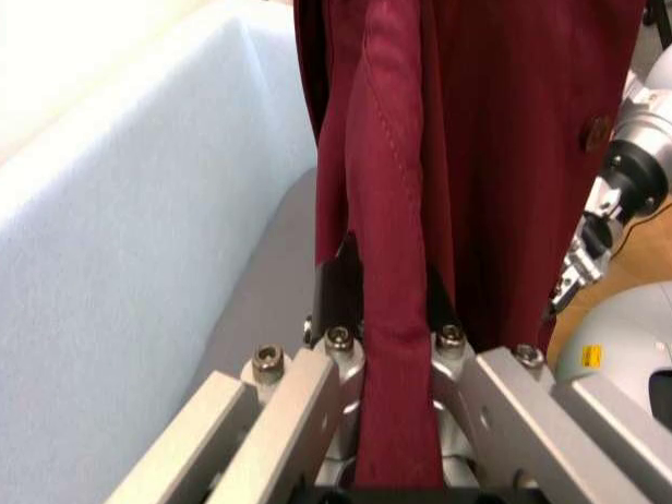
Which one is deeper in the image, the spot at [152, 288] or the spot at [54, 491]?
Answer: the spot at [152, 288]
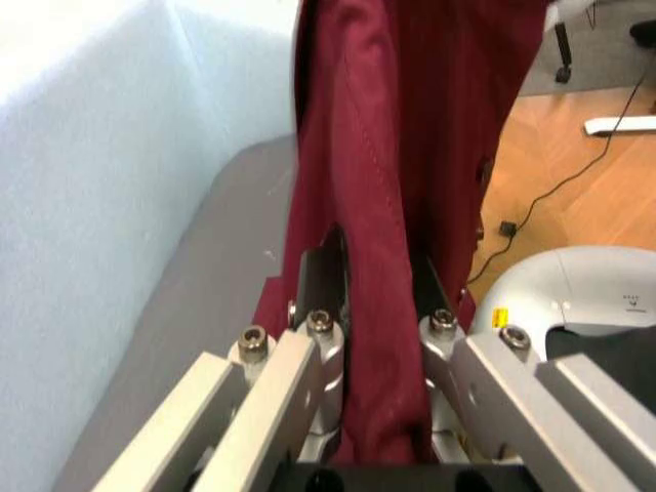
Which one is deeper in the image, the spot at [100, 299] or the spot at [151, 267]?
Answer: the spot at [151, 267]
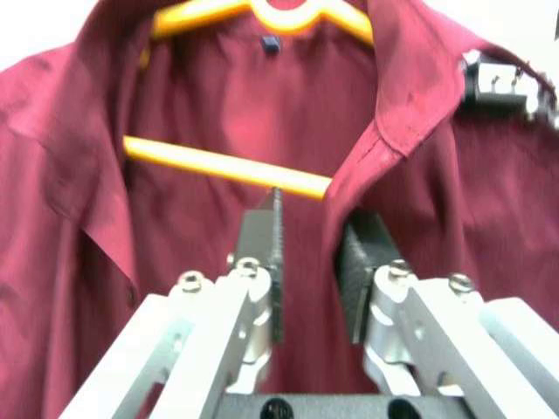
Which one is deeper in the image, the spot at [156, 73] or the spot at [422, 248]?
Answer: the spot at [156, 73]
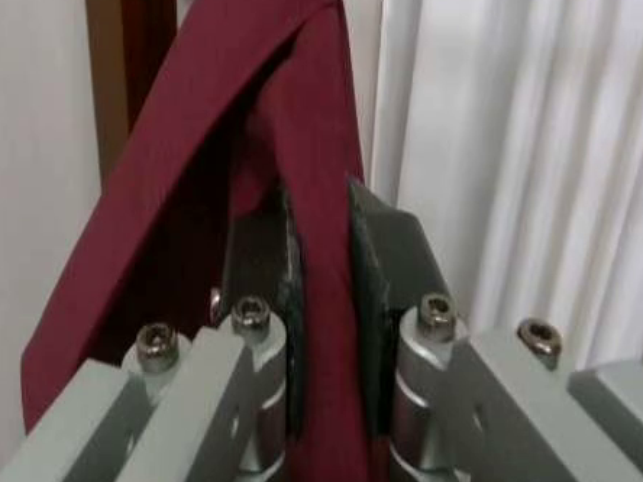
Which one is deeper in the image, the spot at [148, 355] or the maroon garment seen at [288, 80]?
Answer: the maroon garment seen at [288, 80]
